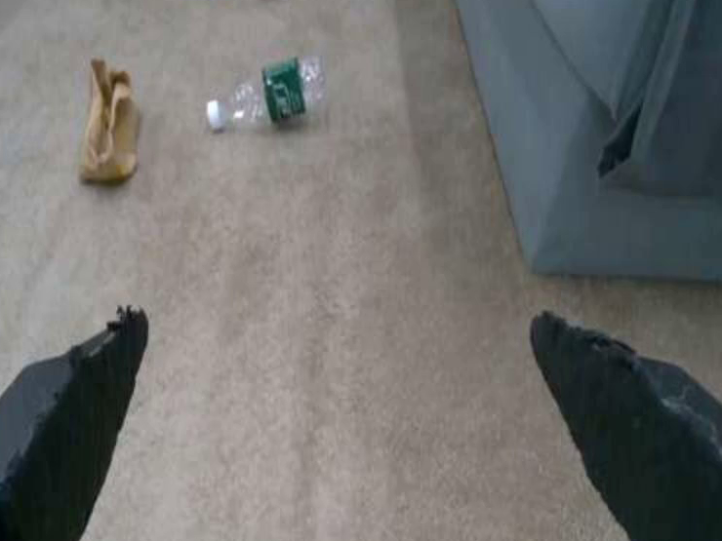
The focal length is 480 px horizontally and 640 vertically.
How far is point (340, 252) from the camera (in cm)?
58.1
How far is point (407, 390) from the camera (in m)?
0.477
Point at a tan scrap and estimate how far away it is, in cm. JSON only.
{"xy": [110, 123], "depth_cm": 68.8}
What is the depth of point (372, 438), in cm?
45.1
